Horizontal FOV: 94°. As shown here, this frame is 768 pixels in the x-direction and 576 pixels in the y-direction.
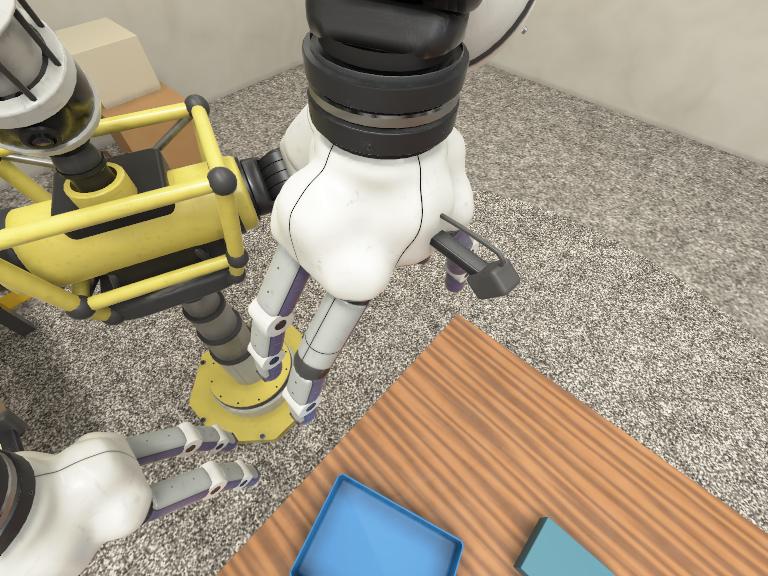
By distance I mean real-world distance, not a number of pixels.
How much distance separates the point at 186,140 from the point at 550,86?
10.373 feet

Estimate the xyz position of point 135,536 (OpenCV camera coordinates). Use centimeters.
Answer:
(-92.5, 92.5, 132.8)

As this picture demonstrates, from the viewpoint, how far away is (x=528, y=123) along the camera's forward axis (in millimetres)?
2988

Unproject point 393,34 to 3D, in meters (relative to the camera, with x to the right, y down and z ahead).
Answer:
(0.004, -0.107, 0.151)

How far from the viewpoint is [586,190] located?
2.495 meters

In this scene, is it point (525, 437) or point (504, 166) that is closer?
point (525, 437)

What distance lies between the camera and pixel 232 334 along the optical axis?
1229mm

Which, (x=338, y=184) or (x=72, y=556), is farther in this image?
(x=72, y=556)

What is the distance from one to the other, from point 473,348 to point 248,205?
25.68 inches

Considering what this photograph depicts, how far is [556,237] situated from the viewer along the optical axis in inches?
87.86

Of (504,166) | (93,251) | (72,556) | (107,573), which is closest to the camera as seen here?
(72,556)

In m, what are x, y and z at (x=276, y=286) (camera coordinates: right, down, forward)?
(-0.085, -0.001, 0.283)

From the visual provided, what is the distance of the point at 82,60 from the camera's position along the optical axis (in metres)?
1.953

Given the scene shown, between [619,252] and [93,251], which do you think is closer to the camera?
[93,251]

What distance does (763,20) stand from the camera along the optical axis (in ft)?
7.439

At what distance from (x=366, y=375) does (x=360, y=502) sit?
3.198ft

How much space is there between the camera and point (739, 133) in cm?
265.8

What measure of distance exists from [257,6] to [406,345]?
313.5cm

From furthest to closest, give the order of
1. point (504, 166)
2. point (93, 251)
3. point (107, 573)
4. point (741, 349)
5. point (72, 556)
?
point (504, 166) → point (741, 349) → point (107, 573) → point (93, 251) → point (72, 556)

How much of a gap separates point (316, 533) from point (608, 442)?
2.150 feet

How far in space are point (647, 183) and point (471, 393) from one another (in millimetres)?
2574

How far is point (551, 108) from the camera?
10.272ft

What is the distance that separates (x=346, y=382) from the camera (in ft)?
5.505
